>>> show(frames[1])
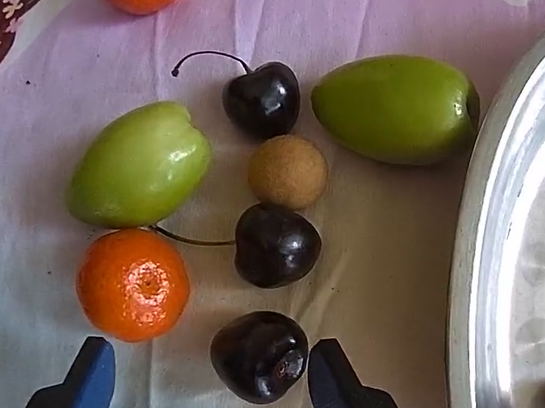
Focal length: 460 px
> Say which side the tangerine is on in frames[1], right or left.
left
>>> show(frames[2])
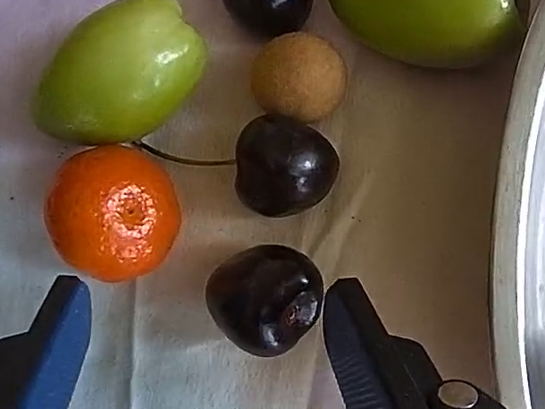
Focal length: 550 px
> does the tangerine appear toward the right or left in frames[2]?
left
